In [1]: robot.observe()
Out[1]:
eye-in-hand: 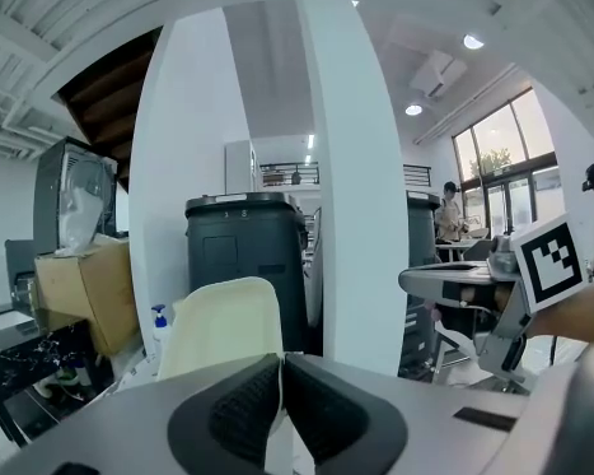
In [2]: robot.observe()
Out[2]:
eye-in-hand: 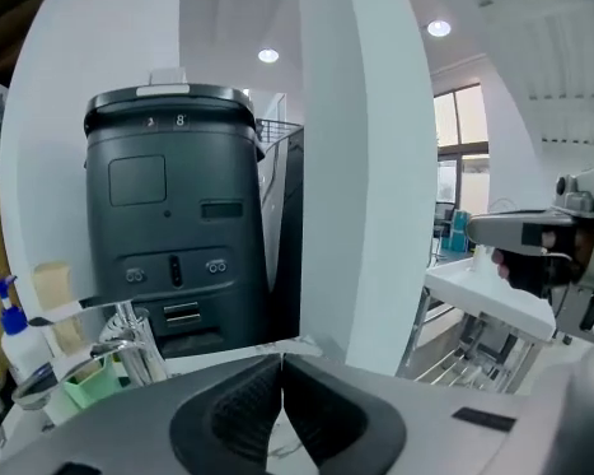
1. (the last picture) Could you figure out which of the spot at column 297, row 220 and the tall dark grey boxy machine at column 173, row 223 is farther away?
the spot at column 297, row 220
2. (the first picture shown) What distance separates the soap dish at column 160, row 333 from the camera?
14.8 inches
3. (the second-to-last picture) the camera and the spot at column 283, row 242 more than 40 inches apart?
nope
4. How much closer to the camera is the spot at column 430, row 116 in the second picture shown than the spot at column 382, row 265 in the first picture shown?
6.2 inches
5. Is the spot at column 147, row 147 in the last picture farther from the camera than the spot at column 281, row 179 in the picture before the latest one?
nope
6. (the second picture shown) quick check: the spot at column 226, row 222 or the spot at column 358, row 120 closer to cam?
the spot at column 358, row 120
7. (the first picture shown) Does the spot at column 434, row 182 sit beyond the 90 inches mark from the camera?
yep
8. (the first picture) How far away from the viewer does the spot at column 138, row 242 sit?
27.6 inches
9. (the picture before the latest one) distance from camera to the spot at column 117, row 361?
28.1 inches
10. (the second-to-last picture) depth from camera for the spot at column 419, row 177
220.3 inches
